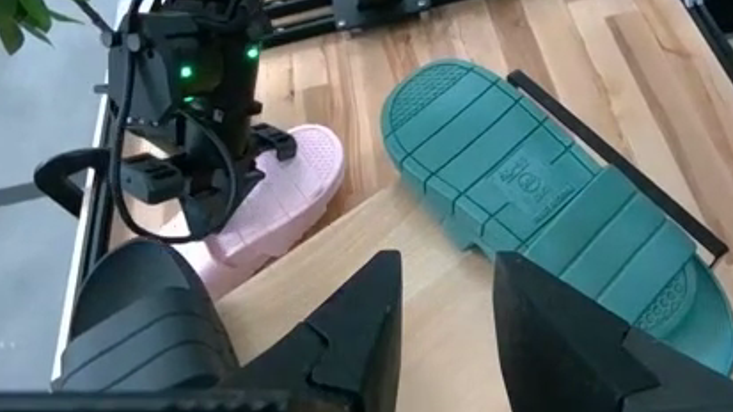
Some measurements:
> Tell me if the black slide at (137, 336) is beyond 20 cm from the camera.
Yes.
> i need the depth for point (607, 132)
About 60.5 cm.
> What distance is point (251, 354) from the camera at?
About 42.4 cm.
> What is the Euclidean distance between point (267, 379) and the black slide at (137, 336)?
About 31.6 cm.
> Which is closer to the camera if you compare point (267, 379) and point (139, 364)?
Point (267, 379).
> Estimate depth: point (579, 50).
About 66.7 cm.
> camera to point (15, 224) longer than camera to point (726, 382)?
Yes.
